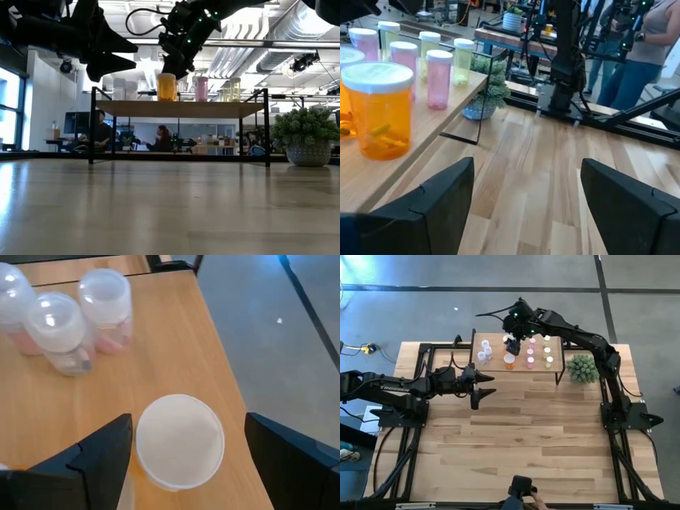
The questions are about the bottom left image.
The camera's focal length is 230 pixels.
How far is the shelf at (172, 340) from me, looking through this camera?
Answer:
It's 19.9cm away.
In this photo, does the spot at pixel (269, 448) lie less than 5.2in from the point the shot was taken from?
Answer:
Yes.
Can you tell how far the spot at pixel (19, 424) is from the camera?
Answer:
It's roughly 16.2cm from the lens.
